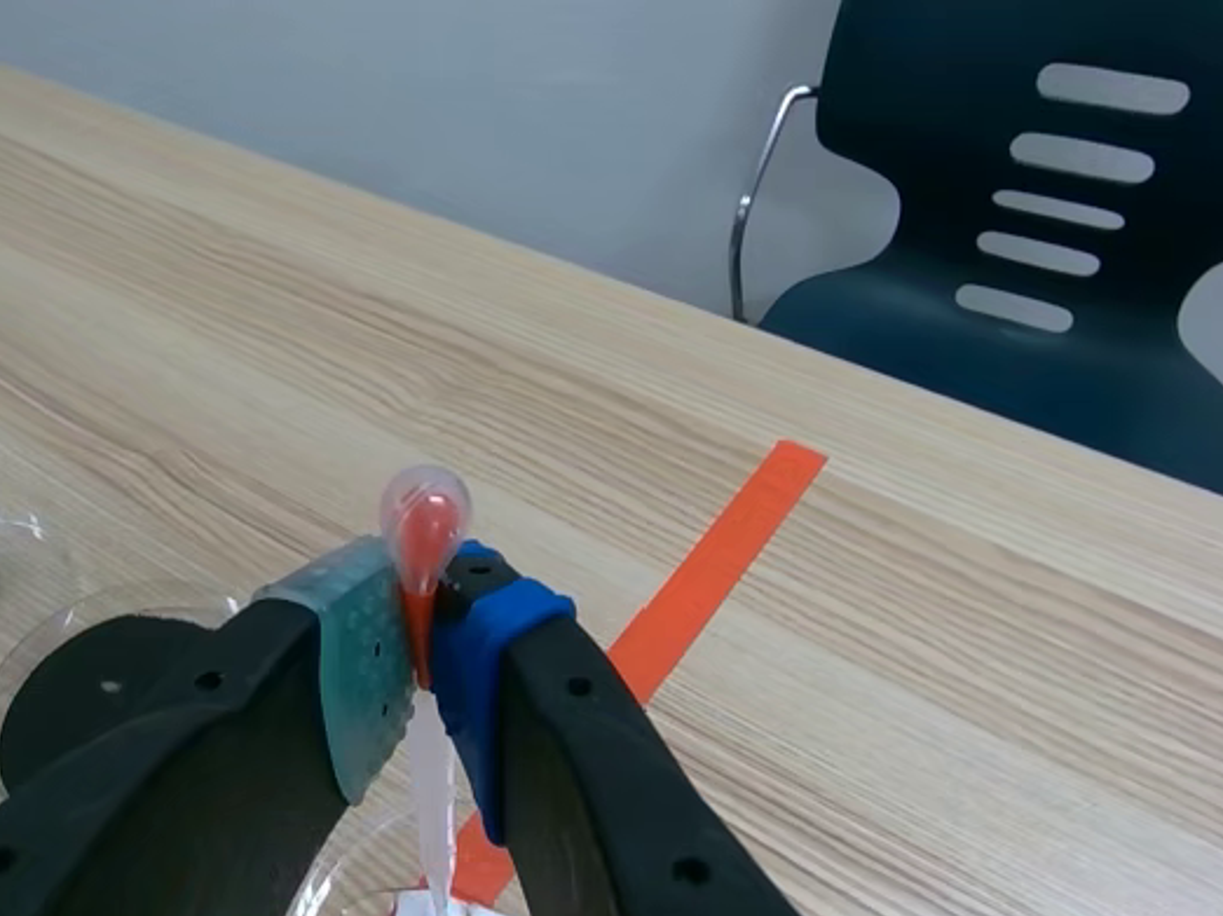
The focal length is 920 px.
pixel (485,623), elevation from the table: 16.8 centimetres
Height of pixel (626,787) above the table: 17.9 centimetres
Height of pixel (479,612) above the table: 16.7 centimetres
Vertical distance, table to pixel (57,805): 18.7 centimetres
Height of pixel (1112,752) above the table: 0.0 centimetres
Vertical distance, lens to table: 24.5 centimetres
